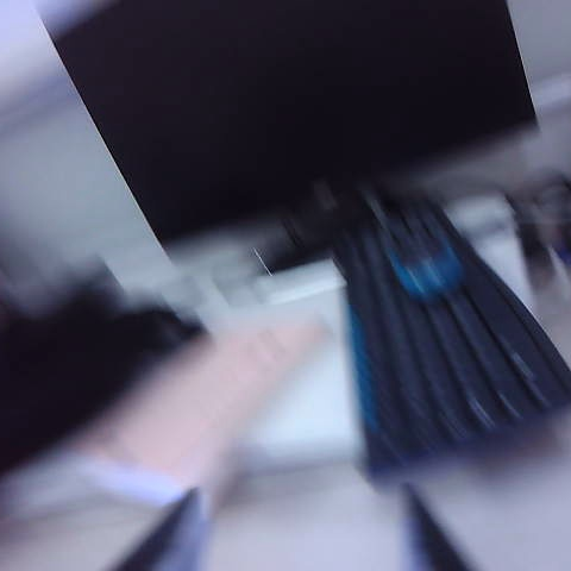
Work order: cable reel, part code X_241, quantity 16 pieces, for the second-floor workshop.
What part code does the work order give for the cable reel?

The part code is X_241.

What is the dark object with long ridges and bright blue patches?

It looks like a keyboard, though it is badly blurred.

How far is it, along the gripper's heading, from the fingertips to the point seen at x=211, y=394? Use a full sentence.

The point seen at x=211, y=394 lies ahead of the gripper tips, along the gripper axis, by 0.31 m.

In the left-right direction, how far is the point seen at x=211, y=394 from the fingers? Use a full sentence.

For the fingers to line up with the point seen at x=211, y=394, the hand should shift 0.14 m to the left.

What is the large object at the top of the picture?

It looks like a monitor with a dark screen.

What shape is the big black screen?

It is rectangular, though it appears tilted in the photo.

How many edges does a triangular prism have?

Nine edges

